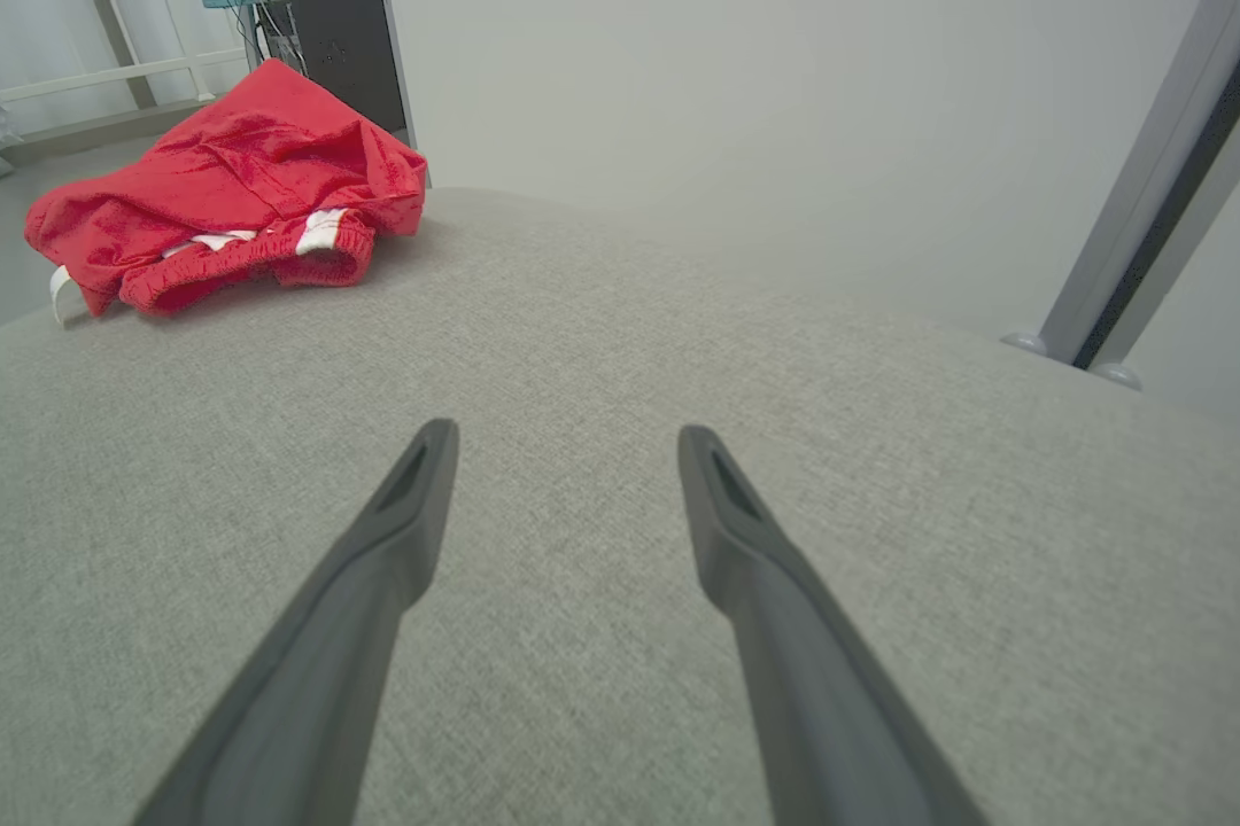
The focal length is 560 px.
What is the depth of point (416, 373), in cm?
25.4
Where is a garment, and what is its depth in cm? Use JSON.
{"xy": [266, 191], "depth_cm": 36.0}
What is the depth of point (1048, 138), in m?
0.424
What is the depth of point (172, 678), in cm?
14.7
